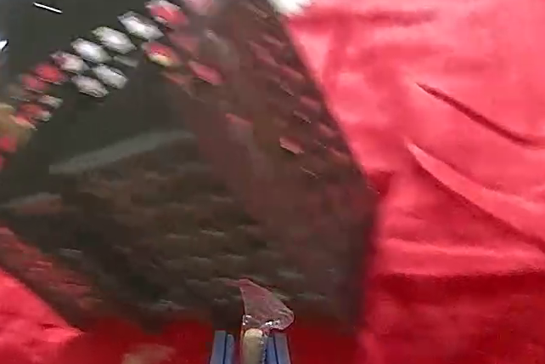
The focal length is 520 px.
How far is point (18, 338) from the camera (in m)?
0.29
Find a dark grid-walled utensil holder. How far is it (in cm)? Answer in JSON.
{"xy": [184, 162], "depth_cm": 13.4}
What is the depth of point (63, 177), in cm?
15.4
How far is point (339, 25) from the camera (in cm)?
31.4
